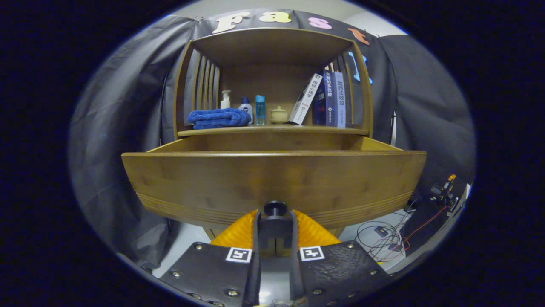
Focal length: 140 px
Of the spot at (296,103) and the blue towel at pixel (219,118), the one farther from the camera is the spot at (296,103).
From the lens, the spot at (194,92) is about 36cm away.
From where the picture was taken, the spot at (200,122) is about 36cm away.
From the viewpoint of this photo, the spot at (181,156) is 14cm away.
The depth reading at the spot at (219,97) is 58cm.
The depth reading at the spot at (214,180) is 15cm.
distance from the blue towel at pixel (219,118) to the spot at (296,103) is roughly 39cm
